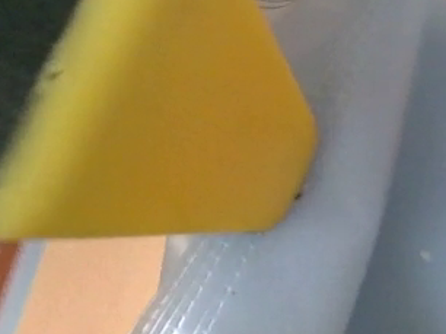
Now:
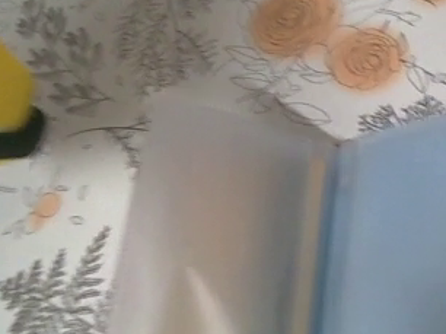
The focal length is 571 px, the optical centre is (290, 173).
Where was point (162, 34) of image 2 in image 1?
out of view
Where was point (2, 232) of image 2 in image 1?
out of view
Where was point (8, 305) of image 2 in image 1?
out of view
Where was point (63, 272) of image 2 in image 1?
out of view
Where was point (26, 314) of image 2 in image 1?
out of view
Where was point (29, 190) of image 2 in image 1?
out of view
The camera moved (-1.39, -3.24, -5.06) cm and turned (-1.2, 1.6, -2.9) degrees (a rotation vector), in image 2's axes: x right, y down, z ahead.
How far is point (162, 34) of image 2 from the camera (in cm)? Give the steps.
In image 1: out of view, so can't triangulate
Estimated depth ≈ 26.1 cm
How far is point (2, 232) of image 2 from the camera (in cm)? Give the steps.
In image 1: out of view, so can't triangulate
Estimated depth ≈ 24.3 cm
